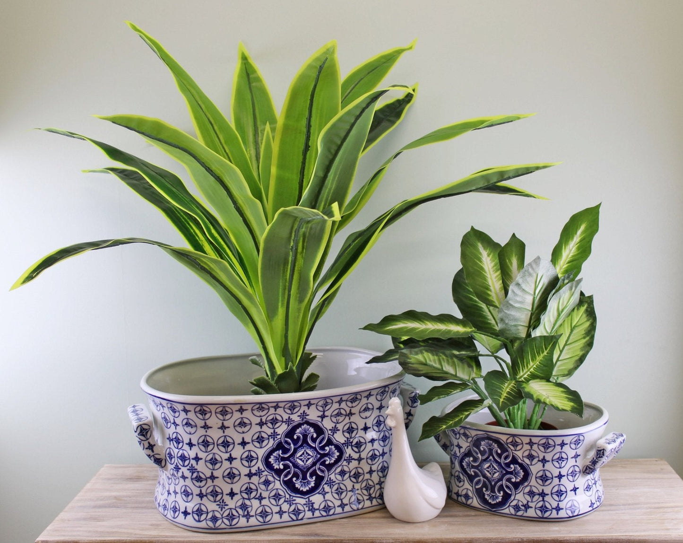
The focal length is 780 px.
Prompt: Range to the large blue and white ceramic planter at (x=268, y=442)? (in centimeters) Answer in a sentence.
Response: The distance between the camera and the large blue and white ceramic planter at (x=268, y=442) comes out to 105cm.

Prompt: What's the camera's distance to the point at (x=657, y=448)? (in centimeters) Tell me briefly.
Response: The point at (x=657, y=448) sits 133cm from the camera.

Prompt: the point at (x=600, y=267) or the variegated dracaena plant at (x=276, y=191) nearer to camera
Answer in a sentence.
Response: The nearer to the camera, of the point at (x=600, y=267) and the variegated dracaena plant at (x=276, y=191), is the variegated dracaena plant at (x=276, y=191).

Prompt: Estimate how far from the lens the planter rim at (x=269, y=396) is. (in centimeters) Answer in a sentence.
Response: Relative to the camera, the planter rim at (x=269, y=396) sits at a depth of 105cm.

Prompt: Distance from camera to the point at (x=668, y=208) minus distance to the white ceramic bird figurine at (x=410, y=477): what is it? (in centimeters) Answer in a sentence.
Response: Along the viewing axis, the point at (x=668, y=208) lies beyond the white ceramic bird figurine at (x=410, y=477) by 22cm.

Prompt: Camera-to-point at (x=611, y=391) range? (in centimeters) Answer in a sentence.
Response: From the viewpoint of this photo, the point at (x=611, y=391) is 133cm away.

